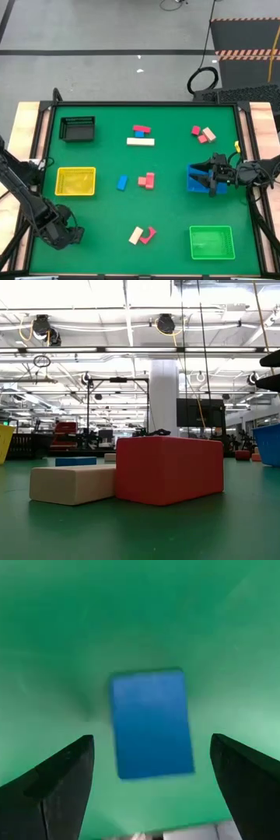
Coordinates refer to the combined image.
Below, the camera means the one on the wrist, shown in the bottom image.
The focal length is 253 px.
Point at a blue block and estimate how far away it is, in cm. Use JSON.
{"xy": [151, 722], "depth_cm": 9.5}
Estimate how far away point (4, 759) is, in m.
0.131
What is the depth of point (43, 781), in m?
0.064
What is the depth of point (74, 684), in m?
0.106
